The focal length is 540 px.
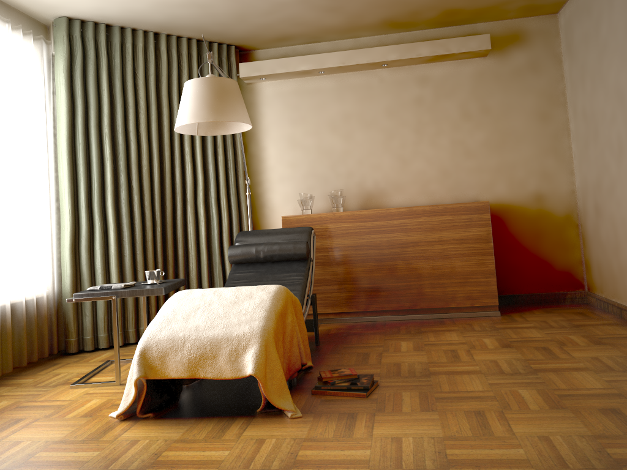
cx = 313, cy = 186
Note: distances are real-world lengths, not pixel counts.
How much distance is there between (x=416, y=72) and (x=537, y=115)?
43.4 inches

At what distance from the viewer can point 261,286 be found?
9.21 feet

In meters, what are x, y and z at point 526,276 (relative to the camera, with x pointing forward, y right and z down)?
(4.59, 1.81, 0.77)

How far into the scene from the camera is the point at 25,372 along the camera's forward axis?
3457 millimetres

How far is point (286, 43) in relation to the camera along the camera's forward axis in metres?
4.93

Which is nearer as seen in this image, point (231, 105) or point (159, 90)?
point (231, 105)

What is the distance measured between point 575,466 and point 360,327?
2.51m

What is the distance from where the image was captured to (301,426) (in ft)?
7.20

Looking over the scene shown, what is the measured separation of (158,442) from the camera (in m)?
2.13

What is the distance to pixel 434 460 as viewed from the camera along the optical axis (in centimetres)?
181

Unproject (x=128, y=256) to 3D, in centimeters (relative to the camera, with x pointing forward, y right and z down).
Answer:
(411, -140, 53)

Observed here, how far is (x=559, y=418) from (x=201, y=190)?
10.6 ft

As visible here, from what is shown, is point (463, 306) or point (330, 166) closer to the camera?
point (463, 306)

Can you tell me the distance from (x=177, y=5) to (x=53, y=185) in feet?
5.22

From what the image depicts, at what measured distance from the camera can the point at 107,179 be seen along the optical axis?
4.09 m

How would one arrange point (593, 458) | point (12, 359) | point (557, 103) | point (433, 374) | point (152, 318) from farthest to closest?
point (557, 103) > point (152, 318) > point (12, 359) > point (433, 374) > point (593, 458)

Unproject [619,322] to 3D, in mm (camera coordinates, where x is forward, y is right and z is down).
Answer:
(3694, 2089, 928)

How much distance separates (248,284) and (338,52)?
223 centimetres

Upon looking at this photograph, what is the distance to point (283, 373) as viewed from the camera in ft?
7.85

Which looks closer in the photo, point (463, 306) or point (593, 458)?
point (593, 458)

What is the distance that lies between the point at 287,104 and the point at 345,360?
2.57 meters

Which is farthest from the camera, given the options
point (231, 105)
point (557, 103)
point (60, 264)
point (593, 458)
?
point (557, 103)

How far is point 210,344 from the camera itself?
238 centimetres
